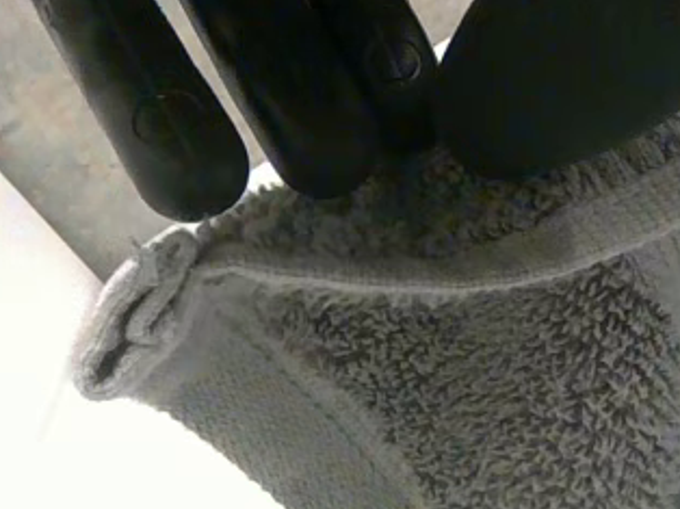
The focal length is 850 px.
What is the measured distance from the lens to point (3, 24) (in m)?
0.651

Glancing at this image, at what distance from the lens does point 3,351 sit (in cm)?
54.4

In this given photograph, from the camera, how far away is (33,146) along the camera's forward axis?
27.16 inches

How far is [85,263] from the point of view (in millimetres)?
718

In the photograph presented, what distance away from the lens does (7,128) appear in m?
0.683

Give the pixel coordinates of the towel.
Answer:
(527,438)

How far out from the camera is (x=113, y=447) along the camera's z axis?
0.450 m
